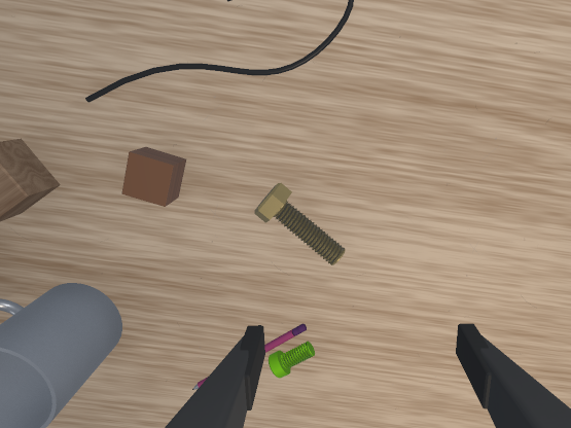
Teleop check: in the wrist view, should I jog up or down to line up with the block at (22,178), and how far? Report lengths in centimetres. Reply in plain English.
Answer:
In the gripper's own frame, the block at (22,178)'s up/down displacement from the approach line is 1.7 cm up.
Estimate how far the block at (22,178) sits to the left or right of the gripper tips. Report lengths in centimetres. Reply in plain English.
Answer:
The sideways correction needed to align the end effector with the block at (22,178) is 25.4 cm to the left.
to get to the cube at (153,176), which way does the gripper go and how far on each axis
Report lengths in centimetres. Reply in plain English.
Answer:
Using the gripper's own axes, the move from the fingertips to the cube at (153,176) is 15.0 cm to the left, 1.9 cm up and 22.4 cm forward.
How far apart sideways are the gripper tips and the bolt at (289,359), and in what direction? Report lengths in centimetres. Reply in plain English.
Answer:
The TCP must translate sideways to align with the bolt at (289,359), by 4.8 cm to the left.
